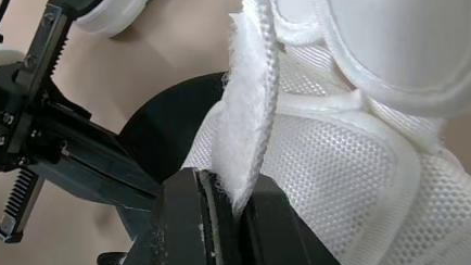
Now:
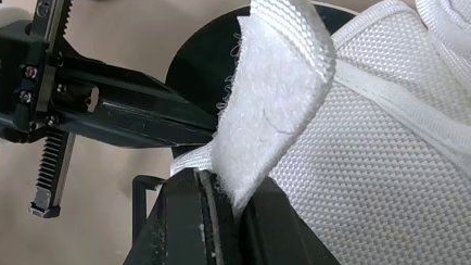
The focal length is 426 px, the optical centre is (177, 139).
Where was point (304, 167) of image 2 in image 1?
hidden
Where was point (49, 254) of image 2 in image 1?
out of view
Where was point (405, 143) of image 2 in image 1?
hidden
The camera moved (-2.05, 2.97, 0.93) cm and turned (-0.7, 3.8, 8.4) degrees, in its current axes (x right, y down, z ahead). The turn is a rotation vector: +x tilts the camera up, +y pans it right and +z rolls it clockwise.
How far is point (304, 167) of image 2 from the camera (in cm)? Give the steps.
Same point in image 1: hidden, so can't triangulate
Depth by eye ≈ 13.3 cm
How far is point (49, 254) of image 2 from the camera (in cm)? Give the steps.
Same point in image 1: out of view, so can't triangulate
Depth by eye ≈ 26.6 cm
